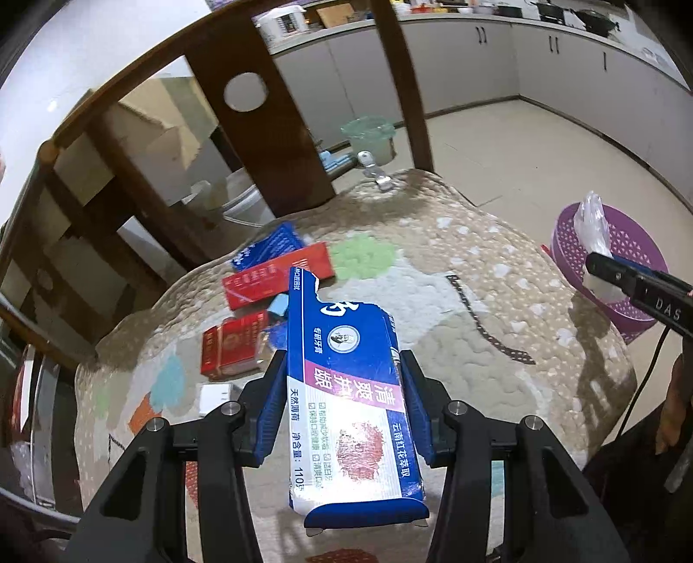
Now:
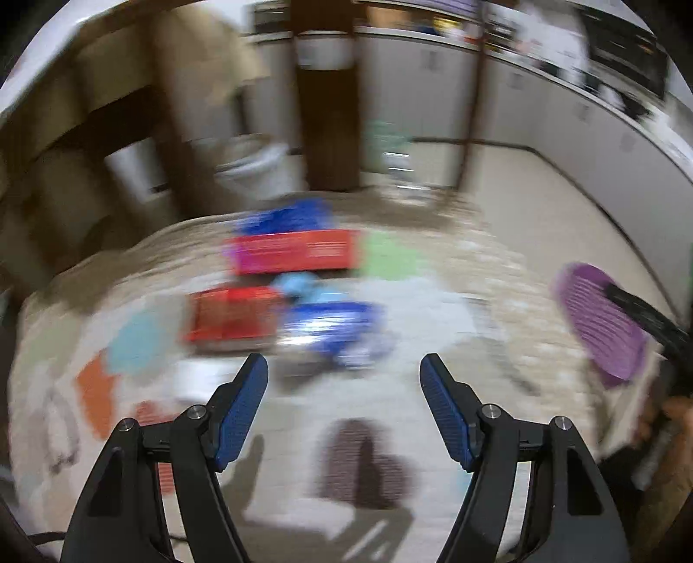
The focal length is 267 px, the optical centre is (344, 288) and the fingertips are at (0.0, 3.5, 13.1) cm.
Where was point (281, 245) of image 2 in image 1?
[267, 272]
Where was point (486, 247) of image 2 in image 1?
[462, 219]
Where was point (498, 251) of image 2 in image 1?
[475, 219]
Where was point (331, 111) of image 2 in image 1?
[265, 143]
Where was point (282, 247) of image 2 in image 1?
[269, 274]
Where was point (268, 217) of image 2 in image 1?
[255, 249]
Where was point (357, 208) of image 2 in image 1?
[333, 217]
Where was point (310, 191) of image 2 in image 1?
[286, 216]
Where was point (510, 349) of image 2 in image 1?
[497, 319]
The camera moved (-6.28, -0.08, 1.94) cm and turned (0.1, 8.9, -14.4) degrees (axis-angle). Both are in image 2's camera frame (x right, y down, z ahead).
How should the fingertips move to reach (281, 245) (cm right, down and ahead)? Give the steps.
Same point in image 1: (267, 272)
Lens distortion: small
Corrected for the turn = (267, 272) rotated by (-0.1, -8.9, 14.4) degrees = (227, 246)
Disparity in x = 227 - 281 = -54 px
Pixels from centre = 227 - 344 = -117 px
Depth = (focal length · move right - pixels from centre · move ahead) / disparity = (267 · (-6.28) - (-117) · 1.94) / (-54) = (-1676.76 - (-226.98)) / (-54) = -1449.78 / (-54) = 26.8 cm
Right of the camera ≈ -6.6 cm
Down from the camera ≈ -4.4 cm
Offset = (right, down, depth) - fingertips = (-6.6, -4.4, 26.8) - (0.0, 3.5, 13.1) = (-6.6, -7.9, 13.7) cm
If I closed now, would that point be between the fingertips? no
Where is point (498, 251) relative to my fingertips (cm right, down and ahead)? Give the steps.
Same point in image 1: (475, 219)
Lens distortion: too large to triangulate
Estimated depth ≈ 28.8 cm
Right of the camera ≈ 18.9 cm
Down from the camera ≈ -4.5 cm
Offset = (right, down, depth) - fingertips = (18.9, -4.5, 28.8) - (0.0, 3.5, 13.1) = (18.9, -8.0, 15.7) cm
If I closed now, would that point be between the fingertips? no
